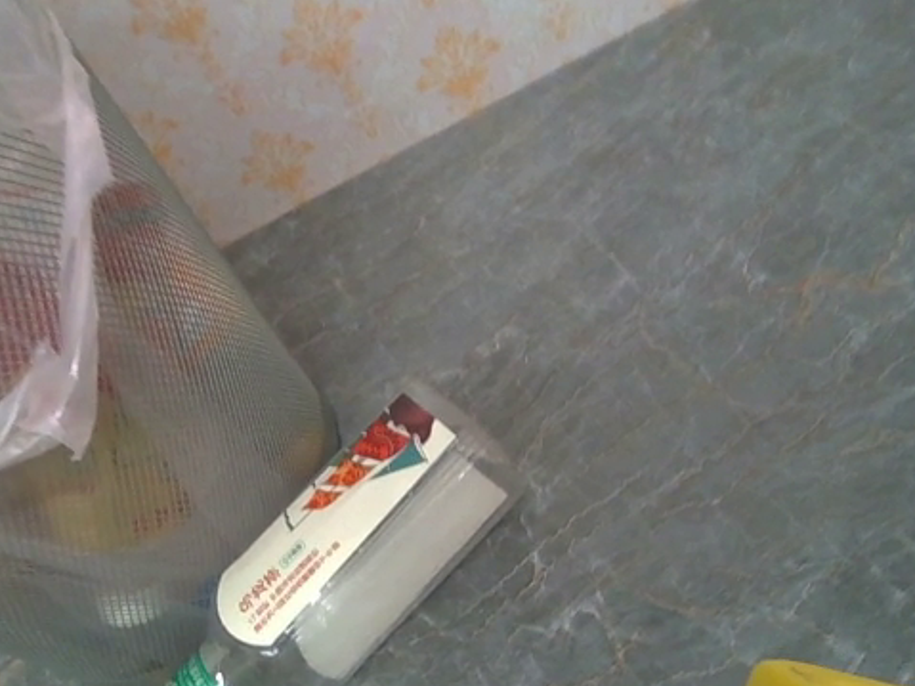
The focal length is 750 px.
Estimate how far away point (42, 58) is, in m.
0.22
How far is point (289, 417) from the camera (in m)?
0.36
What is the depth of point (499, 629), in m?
0.31
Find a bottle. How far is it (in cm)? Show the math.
Pixel: (411, 495)
Opposite edges: (245, 552), (361, 664)
Size in pixels = sqrt((361 - 245)^2 + (664 - 552)^2) = 161 px
Actual size: about 6.7 cm
Depth = focal length * actual size / size in pixels = 750 * 6.7 / 161 = 31.2 cm
